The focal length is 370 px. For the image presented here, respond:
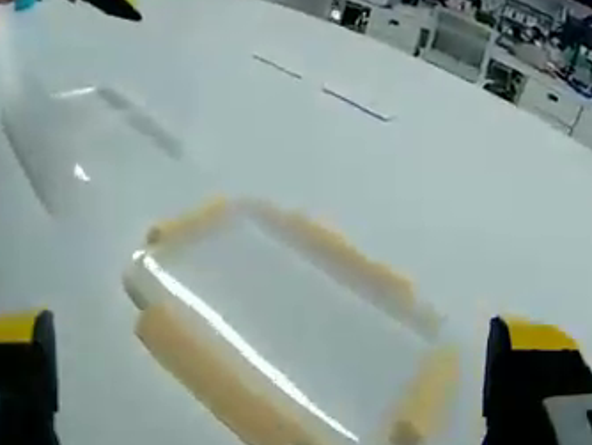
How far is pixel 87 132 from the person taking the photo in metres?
0.35

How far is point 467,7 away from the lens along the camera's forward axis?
16.234 feet

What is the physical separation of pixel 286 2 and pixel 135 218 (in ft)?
10.47

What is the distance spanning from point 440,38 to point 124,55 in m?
2.18

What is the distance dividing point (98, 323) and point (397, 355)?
0.19m

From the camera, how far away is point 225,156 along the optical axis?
14.75 inches

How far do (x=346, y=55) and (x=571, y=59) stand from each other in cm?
539.8

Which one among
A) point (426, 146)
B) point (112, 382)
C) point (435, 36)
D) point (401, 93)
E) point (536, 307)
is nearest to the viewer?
point (112, 382)

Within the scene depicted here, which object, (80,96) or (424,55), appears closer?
(80,96)

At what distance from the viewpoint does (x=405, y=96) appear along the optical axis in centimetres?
68.0

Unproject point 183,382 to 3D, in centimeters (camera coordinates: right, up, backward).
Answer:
(-6.1, -9.3, -19.2)

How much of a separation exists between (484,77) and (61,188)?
7.851 ft

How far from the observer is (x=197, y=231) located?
0.28 meters

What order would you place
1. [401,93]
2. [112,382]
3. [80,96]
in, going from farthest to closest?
[401,93]
[80,96]
[112,382]

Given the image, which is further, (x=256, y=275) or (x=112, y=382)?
(x=256, y=275)

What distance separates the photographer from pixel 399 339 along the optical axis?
0.25 metres

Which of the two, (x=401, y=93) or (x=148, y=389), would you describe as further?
(x=401, y=93)

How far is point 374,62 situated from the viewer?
0.84 meters

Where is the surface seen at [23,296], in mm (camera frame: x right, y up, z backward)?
(-173, -57, -193)

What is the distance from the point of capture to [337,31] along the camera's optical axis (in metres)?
1.06

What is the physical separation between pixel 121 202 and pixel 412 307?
0.25 m

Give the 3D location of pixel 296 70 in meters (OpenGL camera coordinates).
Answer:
(0.004, 0.278, -0.645)

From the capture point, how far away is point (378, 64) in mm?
834
